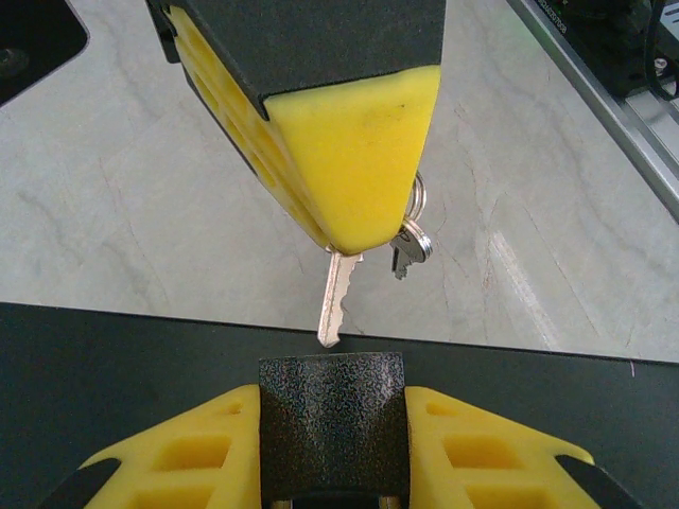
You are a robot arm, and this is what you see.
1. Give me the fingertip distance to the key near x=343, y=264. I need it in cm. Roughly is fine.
3cm
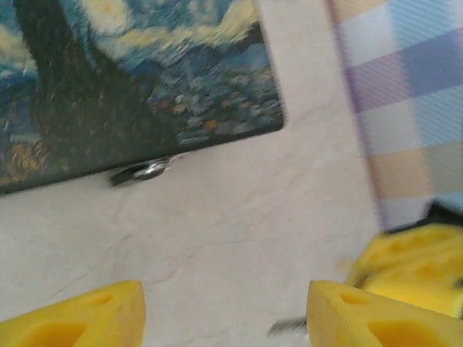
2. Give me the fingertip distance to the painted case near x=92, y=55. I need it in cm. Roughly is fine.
15cm
